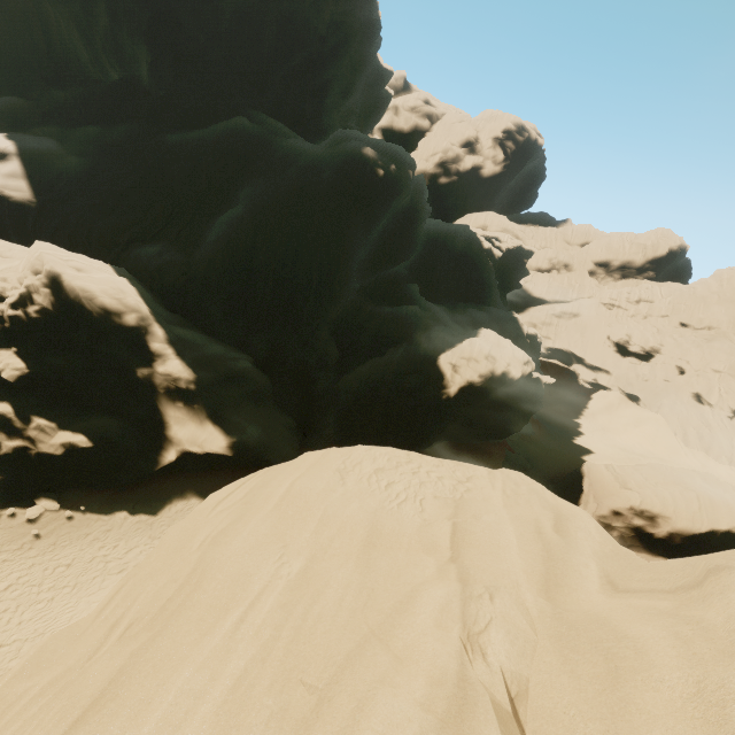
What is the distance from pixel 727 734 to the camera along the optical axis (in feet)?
8.93

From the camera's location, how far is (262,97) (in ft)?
130

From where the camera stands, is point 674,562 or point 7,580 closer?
point 674,562

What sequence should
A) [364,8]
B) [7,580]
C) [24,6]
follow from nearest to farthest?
[7,580]
[24,6]
[364,8]

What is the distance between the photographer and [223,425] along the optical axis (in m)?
24.2

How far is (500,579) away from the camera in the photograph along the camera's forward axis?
215 inches

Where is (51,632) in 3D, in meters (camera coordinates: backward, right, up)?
(-13.81, -11.89, -9.95)

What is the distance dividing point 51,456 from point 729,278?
82.5m

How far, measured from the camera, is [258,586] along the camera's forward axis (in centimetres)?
610

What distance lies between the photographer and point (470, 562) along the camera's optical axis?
19.8 feet

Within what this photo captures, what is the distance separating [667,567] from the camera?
515 centimetres

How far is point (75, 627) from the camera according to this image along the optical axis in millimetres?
7441

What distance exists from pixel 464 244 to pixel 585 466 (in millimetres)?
29894

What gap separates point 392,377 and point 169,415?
15849mm

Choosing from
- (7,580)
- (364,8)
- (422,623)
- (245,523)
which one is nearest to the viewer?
(422,623)

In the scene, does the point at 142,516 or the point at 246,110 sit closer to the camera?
the point at 142,516

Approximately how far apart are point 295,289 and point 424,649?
3070 cm

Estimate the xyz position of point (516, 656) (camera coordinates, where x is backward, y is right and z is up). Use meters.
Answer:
(-4.10, 1.66, -3.22)

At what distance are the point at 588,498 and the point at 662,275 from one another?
245 ft

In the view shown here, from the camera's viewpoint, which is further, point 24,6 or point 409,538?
point 24,6

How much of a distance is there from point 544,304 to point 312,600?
253ft

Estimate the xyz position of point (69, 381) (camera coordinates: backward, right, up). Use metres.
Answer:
(-20.61, -16.71, -0.81)

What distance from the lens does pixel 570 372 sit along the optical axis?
61344mm
